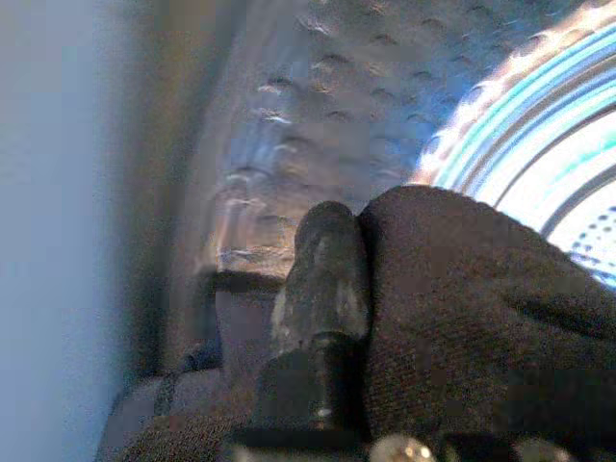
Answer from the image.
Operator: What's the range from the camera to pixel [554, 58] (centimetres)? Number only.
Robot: 40.6
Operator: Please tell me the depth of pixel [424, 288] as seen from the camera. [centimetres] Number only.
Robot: 6.3
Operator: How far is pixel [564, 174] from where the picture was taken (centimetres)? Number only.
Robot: 45.2
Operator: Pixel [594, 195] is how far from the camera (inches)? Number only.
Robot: 17.6
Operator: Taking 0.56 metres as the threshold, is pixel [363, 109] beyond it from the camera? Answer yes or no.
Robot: No.
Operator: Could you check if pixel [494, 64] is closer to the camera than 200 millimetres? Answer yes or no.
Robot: No.
